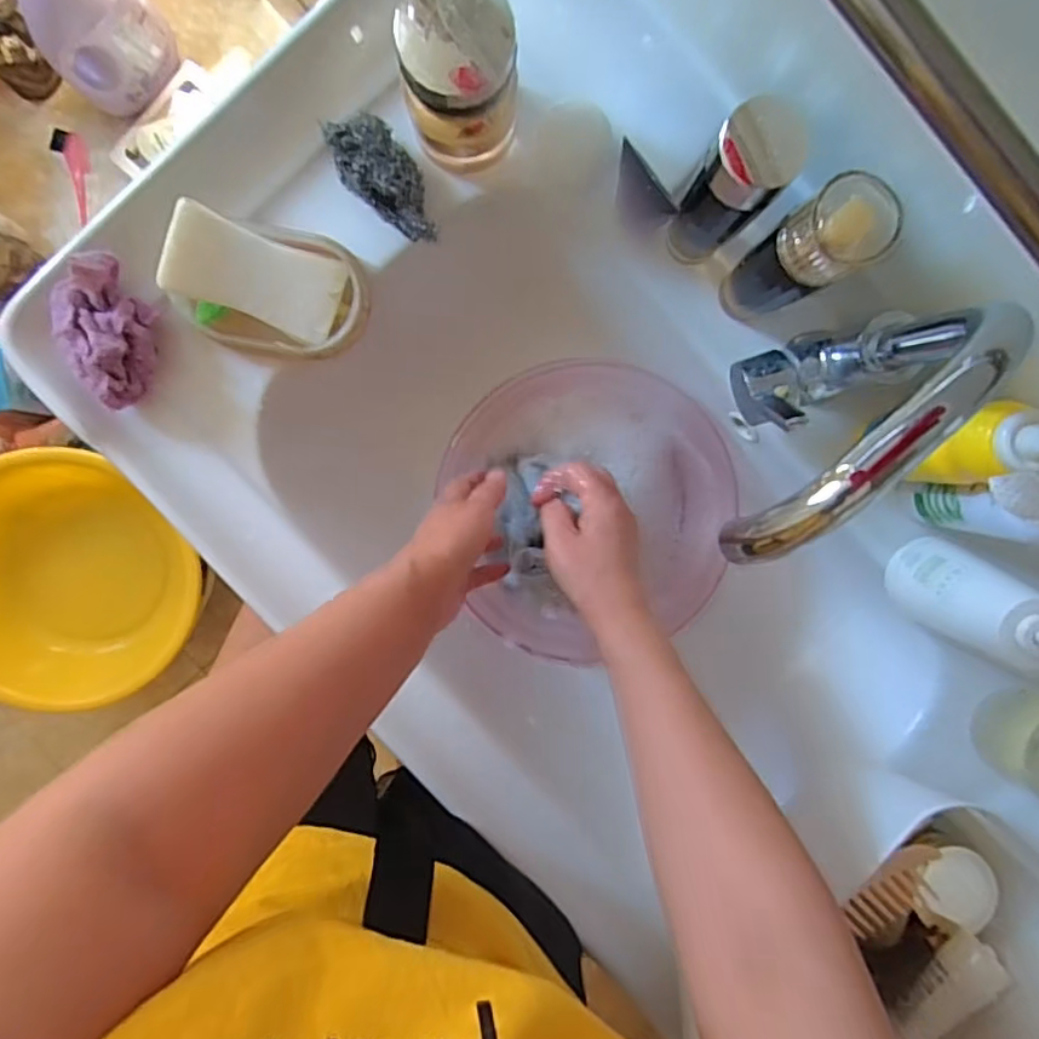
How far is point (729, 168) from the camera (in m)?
0.407
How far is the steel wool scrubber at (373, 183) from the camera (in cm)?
48.8
